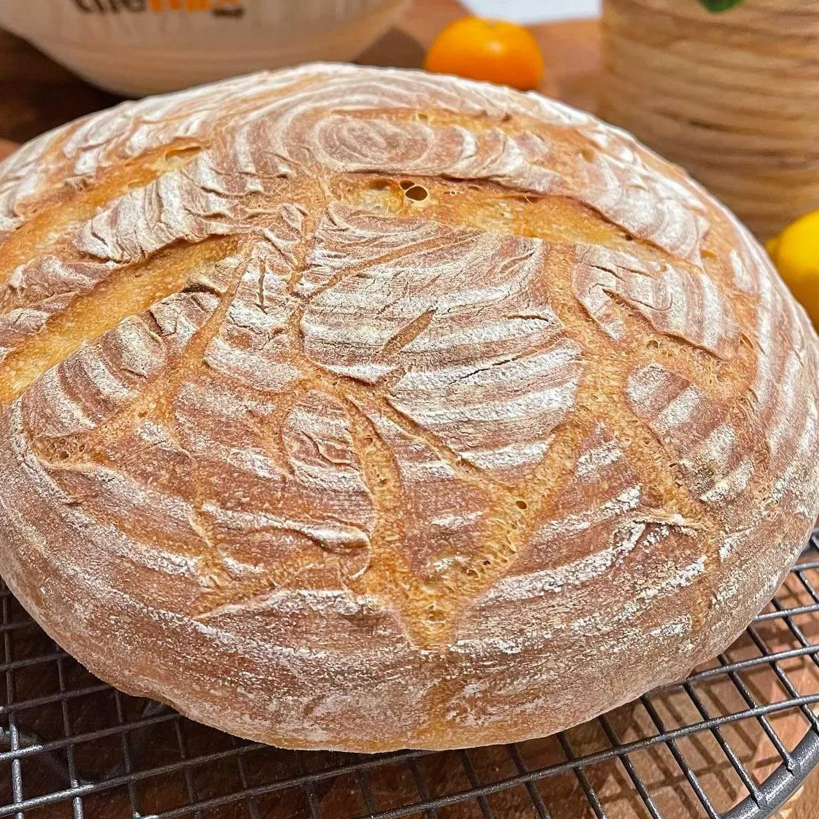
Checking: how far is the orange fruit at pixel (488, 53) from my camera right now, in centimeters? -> 63.8 centimeters.
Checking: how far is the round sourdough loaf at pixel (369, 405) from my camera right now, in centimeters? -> 38.1 centimeters.
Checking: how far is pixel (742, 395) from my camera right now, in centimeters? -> 39.8 centimeters.
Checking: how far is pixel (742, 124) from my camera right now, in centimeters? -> 56.2 centimeters.
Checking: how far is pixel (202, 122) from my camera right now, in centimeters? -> 44.5 centimeters.
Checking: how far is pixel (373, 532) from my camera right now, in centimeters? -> 37.0 centimeters.
